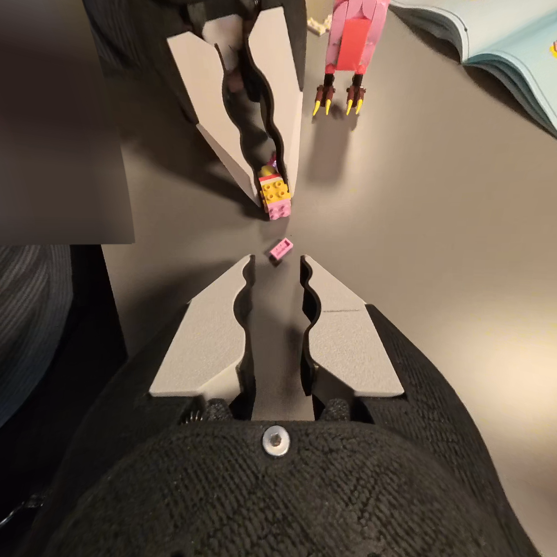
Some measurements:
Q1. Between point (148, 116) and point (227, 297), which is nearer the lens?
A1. Point (227, 297)

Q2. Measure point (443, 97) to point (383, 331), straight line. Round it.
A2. Approximately 24 centimeters

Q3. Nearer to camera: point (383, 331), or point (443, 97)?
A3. Point (383, 331)

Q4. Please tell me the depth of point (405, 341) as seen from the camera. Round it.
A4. Approximately 8 centimeters

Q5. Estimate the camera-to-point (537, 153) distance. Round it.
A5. Approximately 18 centimeters

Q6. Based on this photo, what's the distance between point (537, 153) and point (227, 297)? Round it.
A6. Approximately 26 centimeters

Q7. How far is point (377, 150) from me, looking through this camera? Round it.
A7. Approximately 19 centimeters

